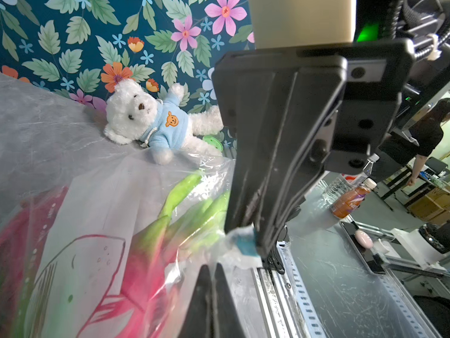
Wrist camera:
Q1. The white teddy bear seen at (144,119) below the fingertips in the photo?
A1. No

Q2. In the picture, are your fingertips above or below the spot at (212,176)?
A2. Below

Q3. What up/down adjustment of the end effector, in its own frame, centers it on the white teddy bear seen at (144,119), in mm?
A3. Down 40 millimetres

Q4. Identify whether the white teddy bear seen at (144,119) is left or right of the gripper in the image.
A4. Left

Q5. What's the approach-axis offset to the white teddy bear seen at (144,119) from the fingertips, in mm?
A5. 391 millimetres

